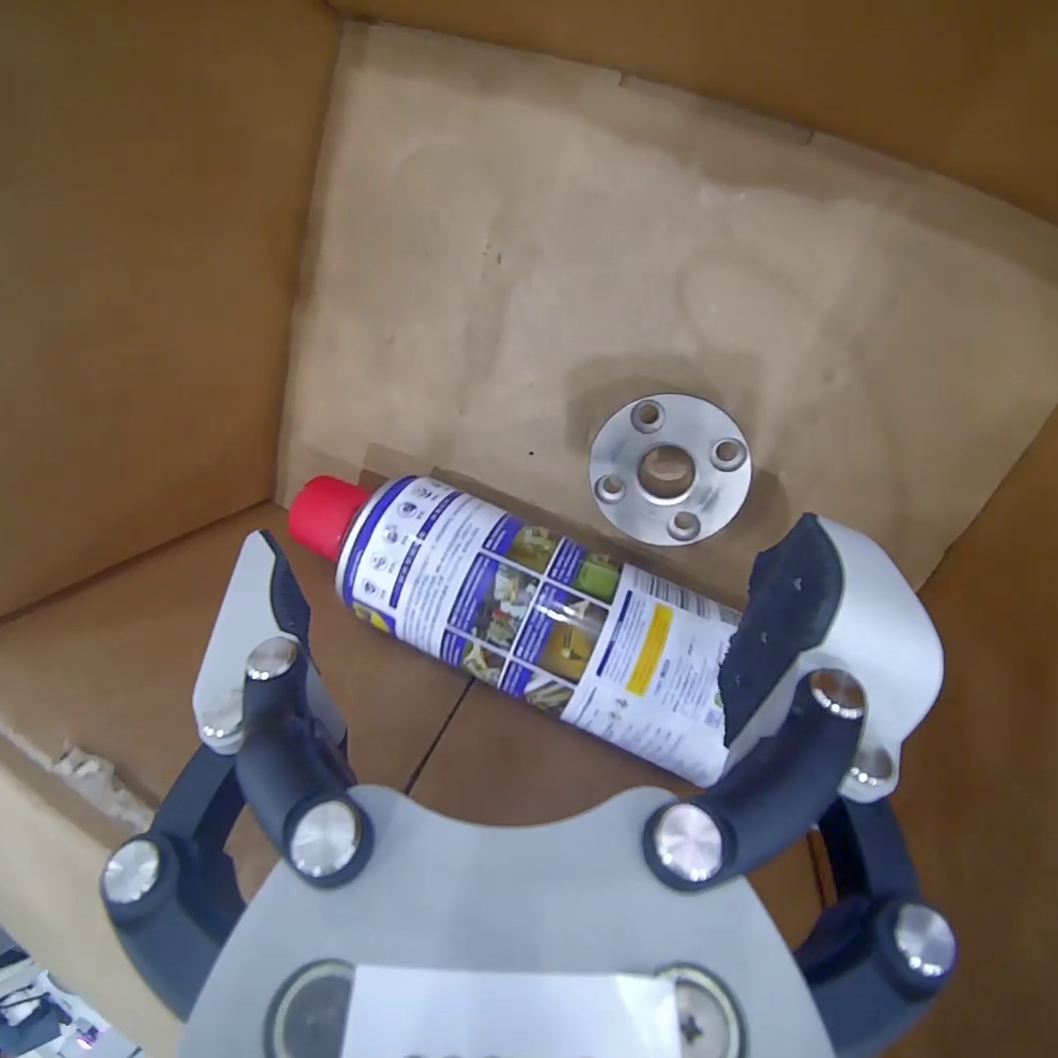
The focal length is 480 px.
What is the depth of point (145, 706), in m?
0.141
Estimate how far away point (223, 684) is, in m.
0.082
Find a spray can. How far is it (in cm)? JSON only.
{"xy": [527, 610], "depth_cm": 16.1}
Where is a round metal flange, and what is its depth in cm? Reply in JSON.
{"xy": [671, 469], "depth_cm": 17.1}
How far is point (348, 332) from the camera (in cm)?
21.0
